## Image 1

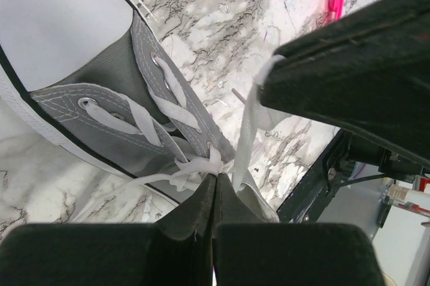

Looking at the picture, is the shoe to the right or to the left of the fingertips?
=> left
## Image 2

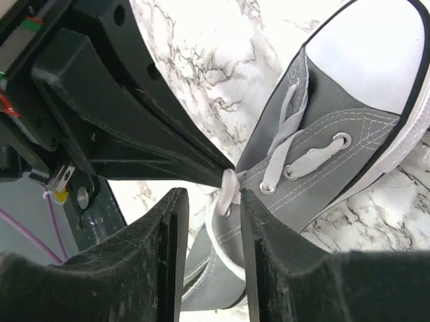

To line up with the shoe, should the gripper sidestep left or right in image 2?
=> right
